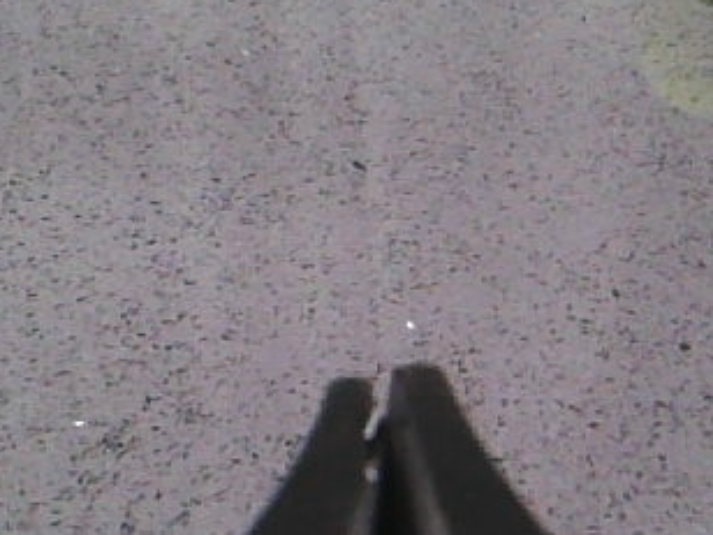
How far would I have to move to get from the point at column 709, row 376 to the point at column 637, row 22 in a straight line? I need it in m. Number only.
0.190
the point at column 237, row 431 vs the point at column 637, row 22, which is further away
point at column 637, row 22
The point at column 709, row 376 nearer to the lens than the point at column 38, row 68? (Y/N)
Y.
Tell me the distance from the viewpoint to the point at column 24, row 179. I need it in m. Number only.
0.387
